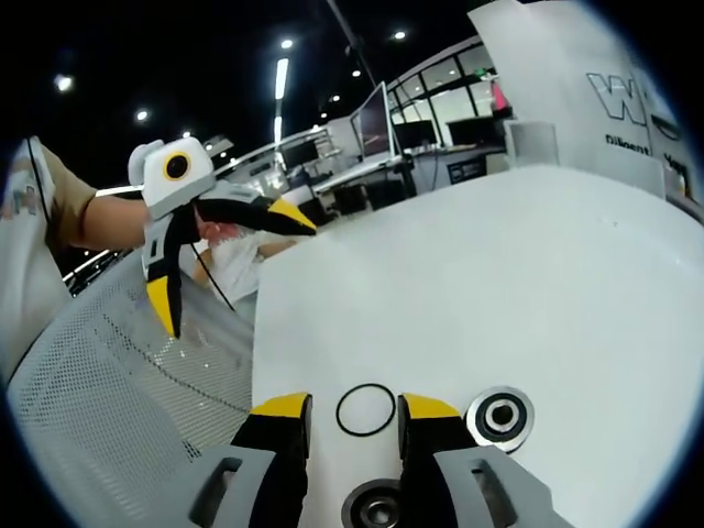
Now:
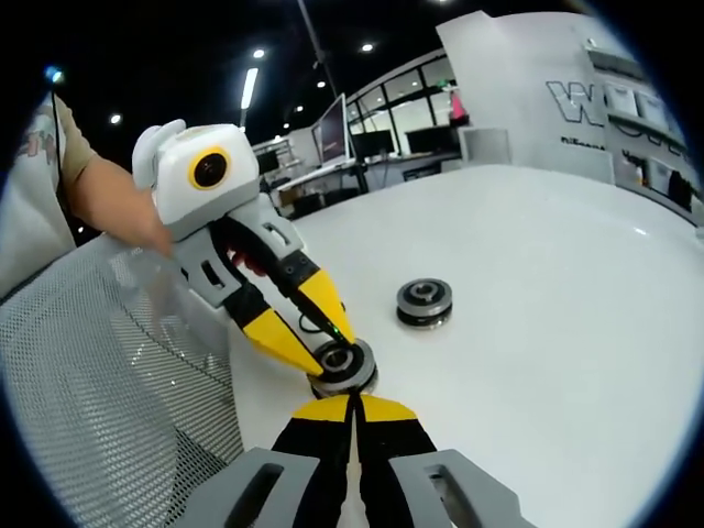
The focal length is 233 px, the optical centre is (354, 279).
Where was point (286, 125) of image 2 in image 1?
[323, 115]
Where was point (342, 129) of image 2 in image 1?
[385, 119]
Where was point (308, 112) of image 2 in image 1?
[345, 102]
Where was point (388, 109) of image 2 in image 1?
[427, 98]
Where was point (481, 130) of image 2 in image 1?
[526, 124]
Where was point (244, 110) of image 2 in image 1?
[279, 100]
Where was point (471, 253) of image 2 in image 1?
[552, 321]
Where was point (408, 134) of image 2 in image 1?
[450, 125]
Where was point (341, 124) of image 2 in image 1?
[383, 114]
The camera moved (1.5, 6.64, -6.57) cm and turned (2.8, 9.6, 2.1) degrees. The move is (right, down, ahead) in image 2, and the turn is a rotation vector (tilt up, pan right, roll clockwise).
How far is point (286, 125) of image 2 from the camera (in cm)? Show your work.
In image 1: (323, 115)
Lens distortion: too large to triangulate
Depth by eye ≈ 392.8 cm
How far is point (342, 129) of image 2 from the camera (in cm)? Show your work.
In image 1: (385, 119)
Lens distortion: too large to triangulate
Depth by eye ≈ 64.8 cm
